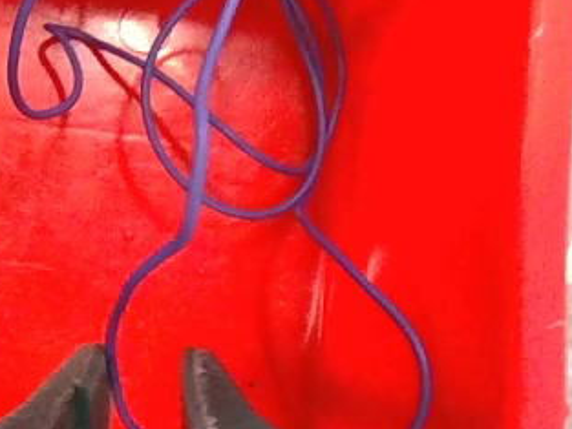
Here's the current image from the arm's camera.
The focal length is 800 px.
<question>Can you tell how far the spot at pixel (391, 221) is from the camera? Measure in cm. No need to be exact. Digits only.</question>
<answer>17</answer>
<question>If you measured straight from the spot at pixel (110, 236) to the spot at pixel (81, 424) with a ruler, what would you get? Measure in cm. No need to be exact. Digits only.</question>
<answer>6</answer>
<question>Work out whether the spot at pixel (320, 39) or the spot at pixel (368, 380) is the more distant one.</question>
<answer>spot at pixel (320, 39)</answer>
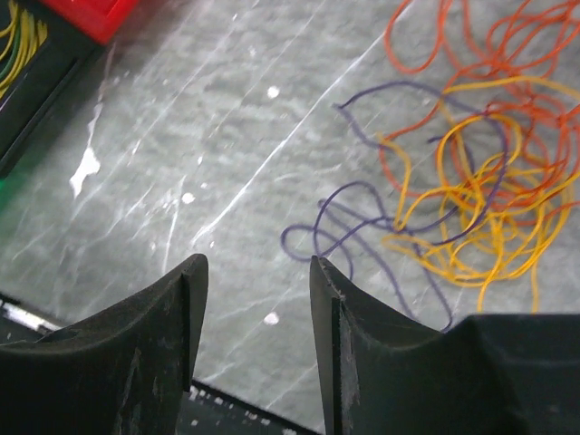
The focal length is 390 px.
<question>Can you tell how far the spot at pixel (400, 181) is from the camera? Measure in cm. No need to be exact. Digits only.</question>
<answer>26</answer>
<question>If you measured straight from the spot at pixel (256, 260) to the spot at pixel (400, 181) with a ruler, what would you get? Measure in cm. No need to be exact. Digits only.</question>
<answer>11</answer>
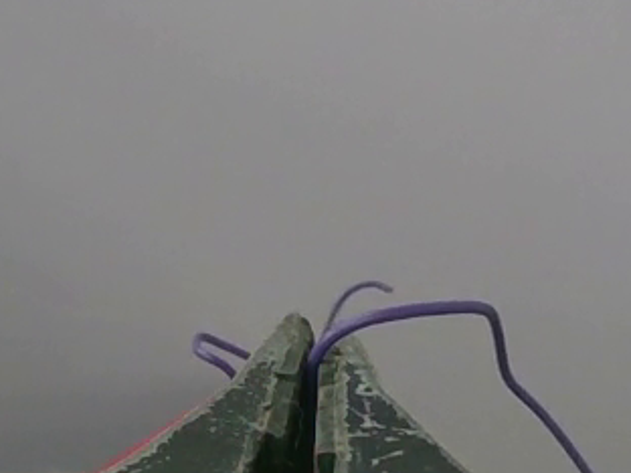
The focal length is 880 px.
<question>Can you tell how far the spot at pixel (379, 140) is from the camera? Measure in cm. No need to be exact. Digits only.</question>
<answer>71</answer>
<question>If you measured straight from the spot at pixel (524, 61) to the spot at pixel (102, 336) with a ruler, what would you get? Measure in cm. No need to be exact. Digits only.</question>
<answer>44</answer>
